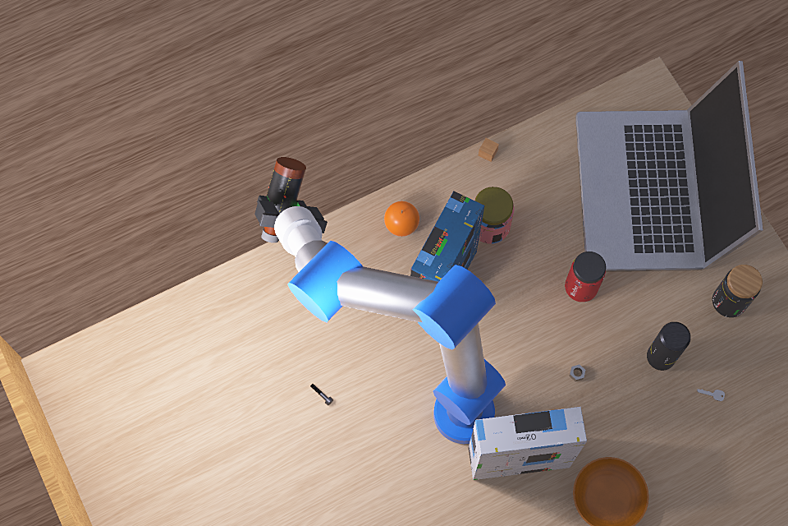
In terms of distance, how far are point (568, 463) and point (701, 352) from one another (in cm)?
33.7

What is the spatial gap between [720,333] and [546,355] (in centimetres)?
32.3

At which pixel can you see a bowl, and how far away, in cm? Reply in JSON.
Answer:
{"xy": [611, 493], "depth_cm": 226.2}

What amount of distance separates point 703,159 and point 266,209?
0.880 meters

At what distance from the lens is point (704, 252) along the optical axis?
2397mm

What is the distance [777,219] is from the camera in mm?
3150

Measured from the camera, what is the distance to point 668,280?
240.1cm

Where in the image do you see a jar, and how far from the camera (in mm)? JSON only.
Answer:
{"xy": [495, 214], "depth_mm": 2334}

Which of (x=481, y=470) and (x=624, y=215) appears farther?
(x=624, y=215)

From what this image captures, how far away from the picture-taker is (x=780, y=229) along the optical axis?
3141 millimetres

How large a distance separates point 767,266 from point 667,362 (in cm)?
29.8

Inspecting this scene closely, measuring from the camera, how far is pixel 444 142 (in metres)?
3.221

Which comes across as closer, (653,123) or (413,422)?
(413,422)

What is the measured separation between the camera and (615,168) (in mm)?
2466

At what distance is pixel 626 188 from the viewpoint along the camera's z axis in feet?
8.044

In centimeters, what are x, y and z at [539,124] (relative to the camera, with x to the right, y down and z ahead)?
(28.3, -26.9, 251.1)

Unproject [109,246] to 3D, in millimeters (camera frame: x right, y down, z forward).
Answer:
(-688, -41, 3126)

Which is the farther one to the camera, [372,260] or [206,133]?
[206,133]

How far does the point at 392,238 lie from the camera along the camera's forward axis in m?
2.430
